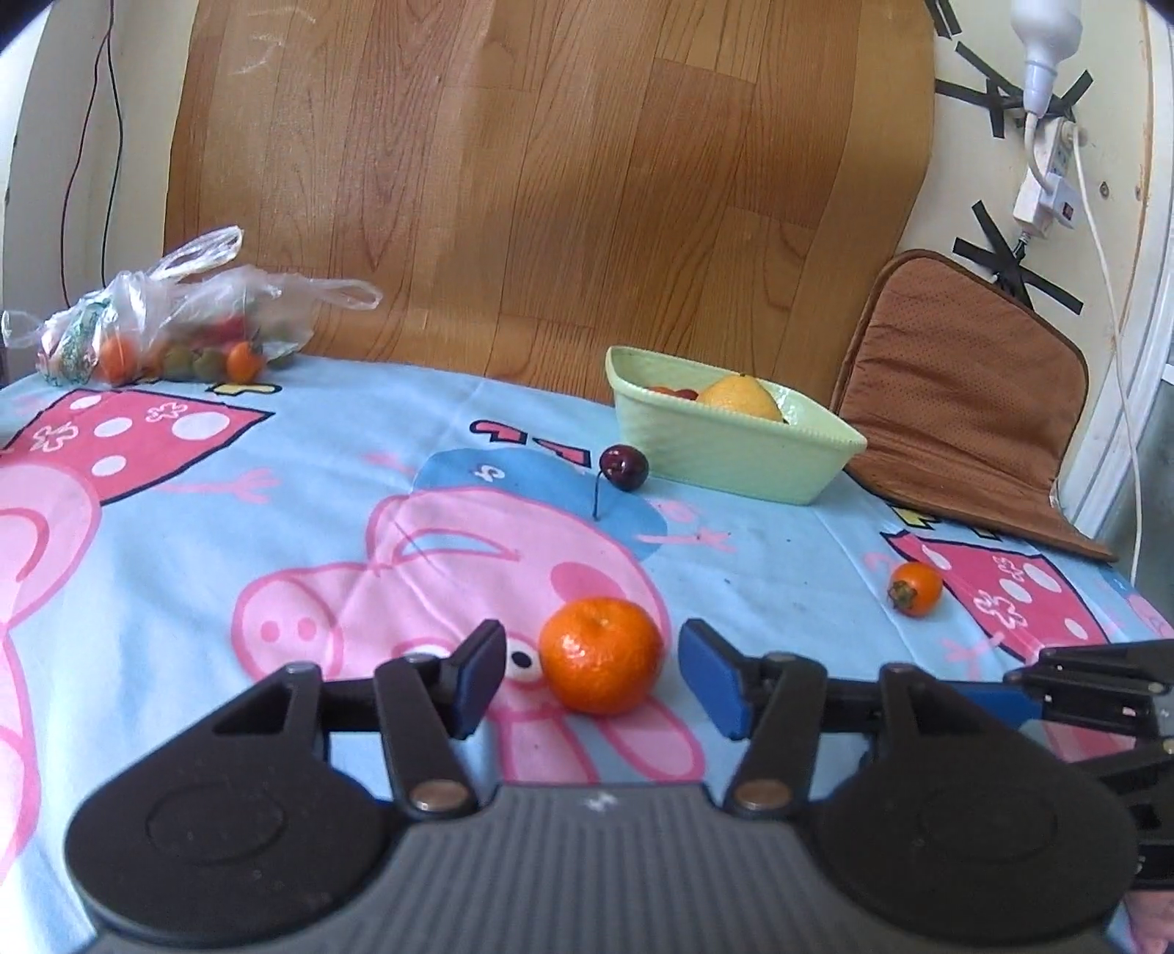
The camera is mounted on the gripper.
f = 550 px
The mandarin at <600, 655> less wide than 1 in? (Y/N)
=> N
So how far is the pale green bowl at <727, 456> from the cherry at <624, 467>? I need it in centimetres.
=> 6.4 cm
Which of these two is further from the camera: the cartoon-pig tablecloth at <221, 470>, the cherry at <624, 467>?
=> The cherry
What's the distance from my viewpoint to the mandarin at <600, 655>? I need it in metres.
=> 0.151 m
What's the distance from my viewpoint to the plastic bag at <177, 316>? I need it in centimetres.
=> 29.5 cm
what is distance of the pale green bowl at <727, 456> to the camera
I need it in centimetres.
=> 31.3 cm
